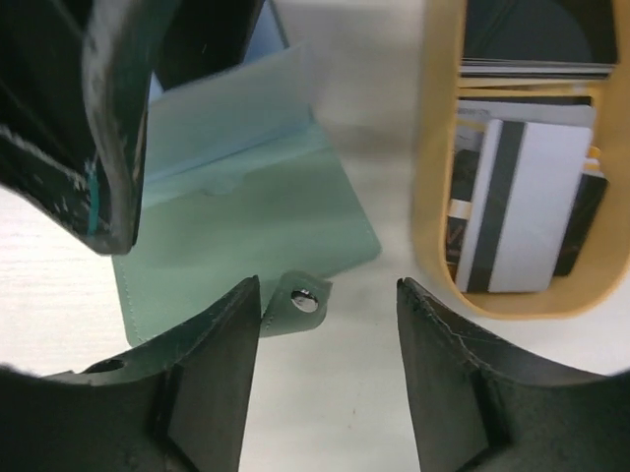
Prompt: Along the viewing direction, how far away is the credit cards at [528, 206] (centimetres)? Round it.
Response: 20 cm

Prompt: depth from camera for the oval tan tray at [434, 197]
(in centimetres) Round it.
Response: 19 cm

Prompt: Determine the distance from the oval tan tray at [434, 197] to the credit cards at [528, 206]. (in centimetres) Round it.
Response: 5 cm

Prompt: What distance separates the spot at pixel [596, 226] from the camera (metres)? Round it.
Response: 0.21 m

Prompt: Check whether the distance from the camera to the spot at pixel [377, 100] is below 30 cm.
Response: yes

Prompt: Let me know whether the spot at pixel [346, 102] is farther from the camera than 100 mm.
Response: yes

